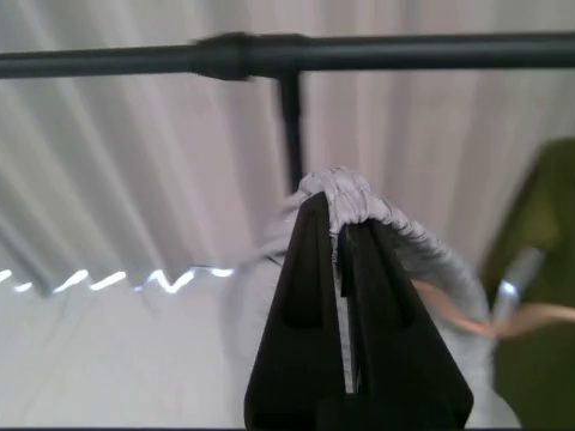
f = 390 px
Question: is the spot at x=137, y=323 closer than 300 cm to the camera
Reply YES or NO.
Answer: YES

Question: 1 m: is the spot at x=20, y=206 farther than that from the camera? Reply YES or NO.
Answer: YES

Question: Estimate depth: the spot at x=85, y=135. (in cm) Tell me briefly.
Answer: The spot at x=85, y=135 appears at a camera distance of 116.0 cm.

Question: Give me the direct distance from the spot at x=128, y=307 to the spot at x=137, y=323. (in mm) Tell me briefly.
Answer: The distance separating the spot at x=128, y=307 and the spot at x=137, y=323 is roughly 97 mm.

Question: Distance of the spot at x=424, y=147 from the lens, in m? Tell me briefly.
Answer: From where the picture was taken, the spot at x=424, y=147 is about 1.097 m away.

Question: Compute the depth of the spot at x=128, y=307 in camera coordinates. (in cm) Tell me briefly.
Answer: The camera sees the spot at x=128, y=307 at a depth of 154.4 cm.

